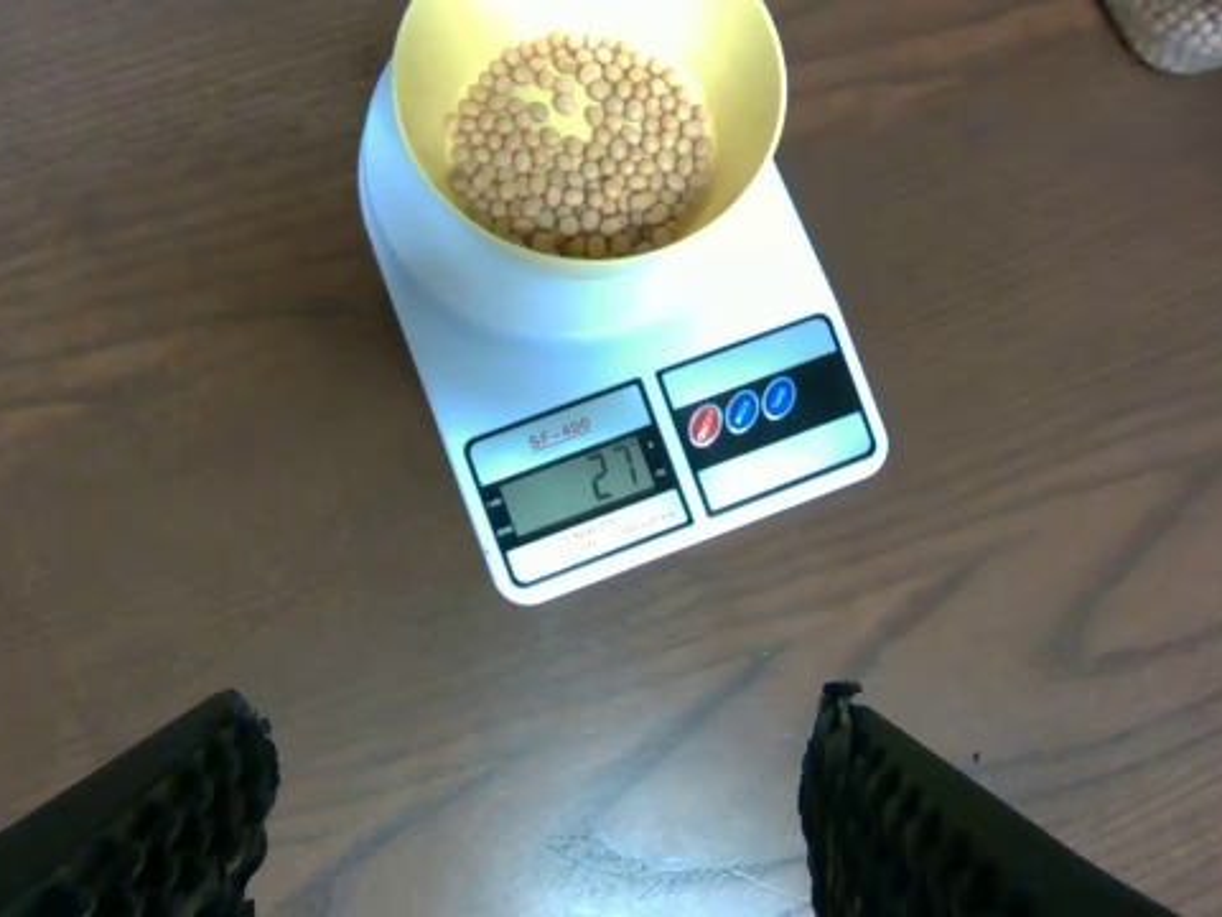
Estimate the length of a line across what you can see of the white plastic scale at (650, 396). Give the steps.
Real span ≈ 15.1 cm
Edge pixels: (412, 357), (796, 213)
Span in the image = √((796 − 412)² + (357 − 213)²) = 410 px
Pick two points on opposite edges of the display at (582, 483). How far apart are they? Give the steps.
Real span ≈ 5.1 cm
Edge pixels: (510, 510), (646, 461)
Span in the image = √((646 − 510)² + (510 − 461)²) = 145 px
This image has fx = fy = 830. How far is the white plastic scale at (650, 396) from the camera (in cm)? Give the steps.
Depth = focal length × real span / span in the image = 830 × 15.1 / 410 = 30.6 cm
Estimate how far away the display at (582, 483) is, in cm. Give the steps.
Depth = focal length × real span / span in the image = 830 × 5.1 / 145 = 29.2 cm
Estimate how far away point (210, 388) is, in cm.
31.5
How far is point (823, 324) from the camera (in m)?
0.30
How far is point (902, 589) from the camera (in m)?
0.31
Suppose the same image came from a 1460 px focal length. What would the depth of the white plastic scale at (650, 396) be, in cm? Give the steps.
Depth = focal length × real span / span in the image = 1460 × 15.1 / 410 = 53.8 cm
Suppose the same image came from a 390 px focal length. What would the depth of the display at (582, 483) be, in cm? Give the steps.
Depth = focal length × real span / span in the image = 390 × 5.1 / 145 = 13.7 cm
